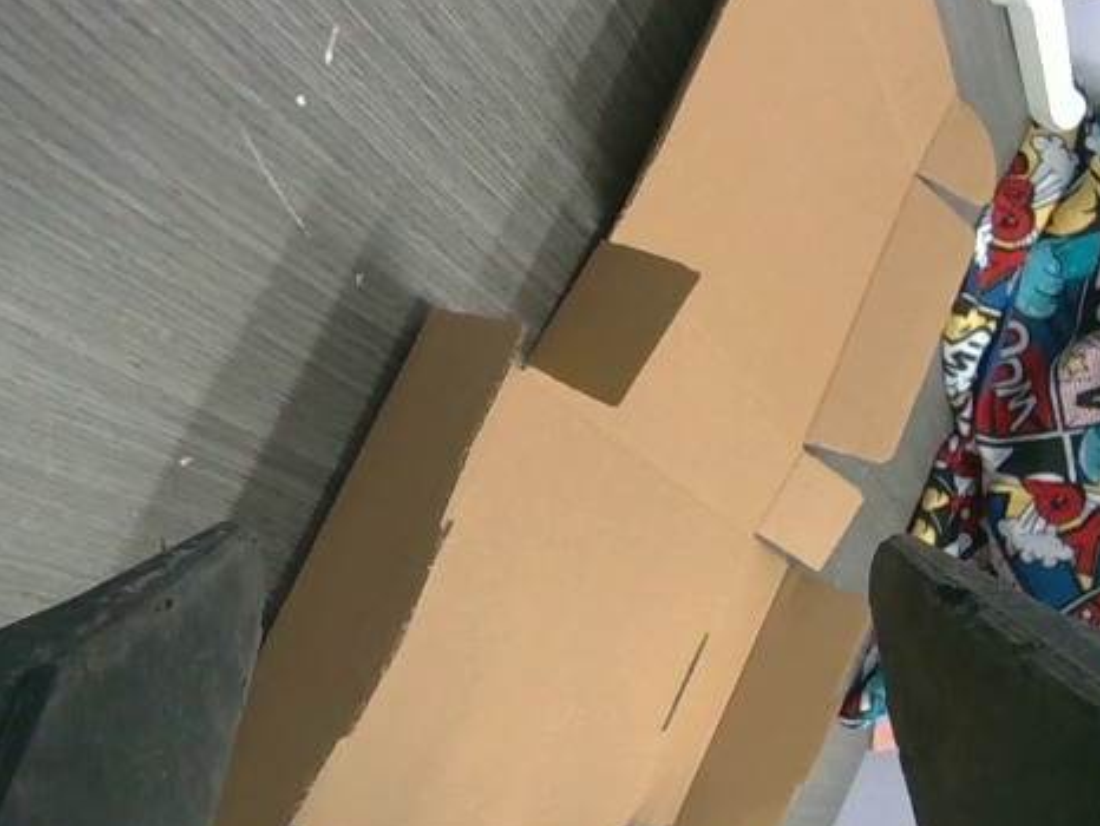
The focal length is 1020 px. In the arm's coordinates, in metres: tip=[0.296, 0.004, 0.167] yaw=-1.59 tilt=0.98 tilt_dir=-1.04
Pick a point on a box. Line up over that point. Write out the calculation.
Box: pixel (567, 640)
Going straight down, the gripper lands at: (52, 318)
Offset right in the picture ~ 0.190 m
Offset up in the picture ~ -0.205 m
Picture right, in the arm's axes = (cos(yaw), sin(yaw)) = (cos(-1.59), sin(-1.59)) = (-0.019, -1.000)
Picture up, in the arm's axes = (-sin(yaw), cos(yaw)) = (1.000, -0.019)
Move = offset right * picture right + offset up * picture up = 0.190 * (-0.019, -1.000) + (-0.205) * (1.000, -0.019) = (-0.209, -0.186) m
New position = tip + move = (0.296, 0.004) + (-0.209, -0.186) = (0.087, -0.182) m
Length of the move = sqrt((-0.209)**2 + (-0.186)**2) = 0.280 m
Lined up before moving (within 0.02 m)? 0.280 >= 0.02, so no
